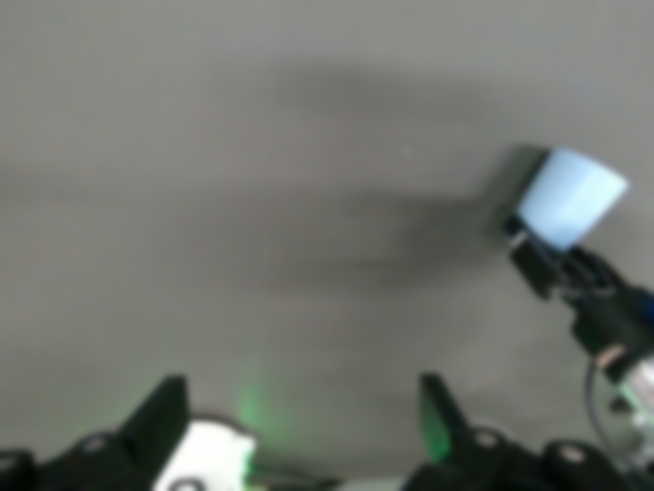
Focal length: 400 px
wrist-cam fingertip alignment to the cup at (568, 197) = 24.5 centimeters to the right / 9.3 centimeters up
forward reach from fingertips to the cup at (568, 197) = 23.2 centimeters
